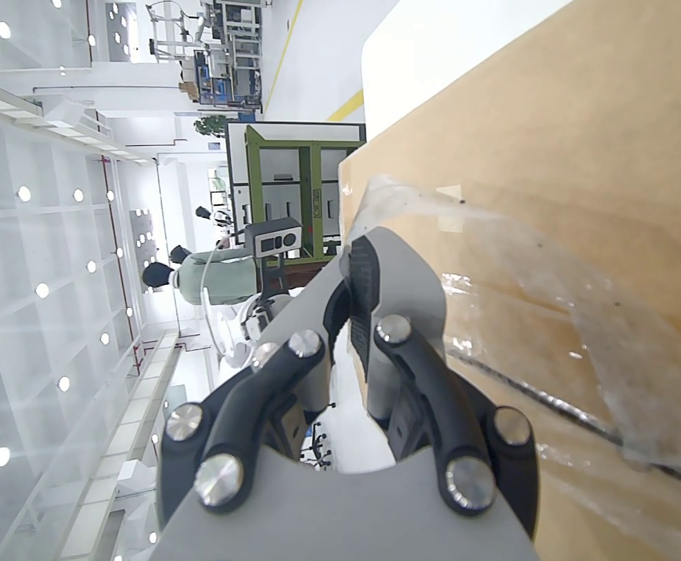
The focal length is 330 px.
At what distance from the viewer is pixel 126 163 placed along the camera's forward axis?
21.327ft

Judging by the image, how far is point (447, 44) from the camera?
345mm

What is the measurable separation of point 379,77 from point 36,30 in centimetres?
627.0

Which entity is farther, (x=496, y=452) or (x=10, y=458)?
(x=10, y=458)

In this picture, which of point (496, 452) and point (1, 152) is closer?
point (496, 452)

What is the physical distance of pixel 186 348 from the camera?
674.8cm

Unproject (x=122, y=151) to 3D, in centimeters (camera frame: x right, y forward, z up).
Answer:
(-419.5, 612.9, 243.6)

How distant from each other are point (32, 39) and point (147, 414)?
6210 millimetres

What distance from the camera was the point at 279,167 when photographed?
1.910 metres

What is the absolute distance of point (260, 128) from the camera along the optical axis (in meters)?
1.806

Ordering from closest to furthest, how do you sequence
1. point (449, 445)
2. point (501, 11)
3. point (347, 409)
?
point (449, 445)
point (501, 11)
point (347, 409)

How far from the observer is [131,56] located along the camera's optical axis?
5747 mm

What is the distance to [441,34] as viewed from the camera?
1.143ft

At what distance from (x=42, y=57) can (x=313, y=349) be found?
6.661 meters

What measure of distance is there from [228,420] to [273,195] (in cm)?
203.4

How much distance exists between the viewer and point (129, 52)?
5.696 metres

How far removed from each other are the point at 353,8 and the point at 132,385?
738.0 centimetres

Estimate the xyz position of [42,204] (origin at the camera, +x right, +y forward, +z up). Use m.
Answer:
(-4.367, 4.694, 1.097)

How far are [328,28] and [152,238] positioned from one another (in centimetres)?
566.9

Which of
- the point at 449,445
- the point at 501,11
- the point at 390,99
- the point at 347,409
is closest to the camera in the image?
the point at 449,445

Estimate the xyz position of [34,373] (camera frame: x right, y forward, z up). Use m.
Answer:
(-4.131, 4.448, -1.266)

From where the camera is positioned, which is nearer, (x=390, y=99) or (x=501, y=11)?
(x=501, y=11)

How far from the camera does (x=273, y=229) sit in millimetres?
393
